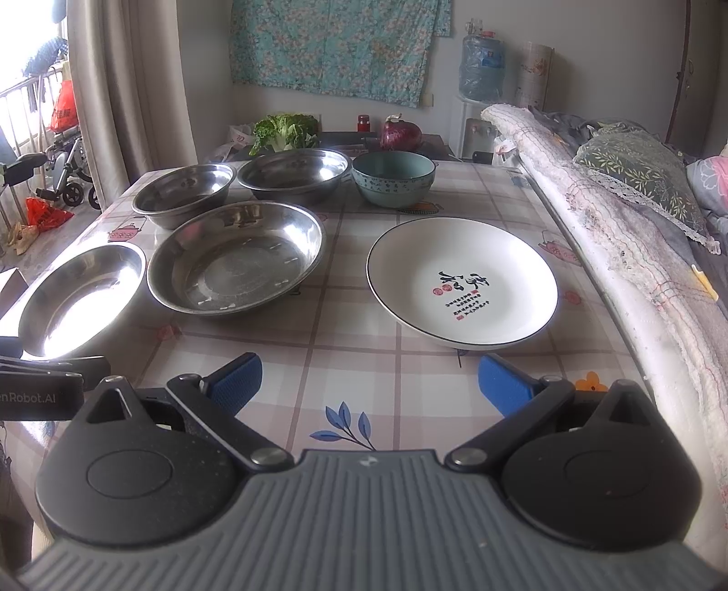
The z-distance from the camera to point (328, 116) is 203.4 cm.
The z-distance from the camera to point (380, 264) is 31.9 cm.
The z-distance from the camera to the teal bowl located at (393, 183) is 40.4 cm.
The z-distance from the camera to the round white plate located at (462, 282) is 32.7 cm.
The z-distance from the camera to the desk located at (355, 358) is 26.8 cm.
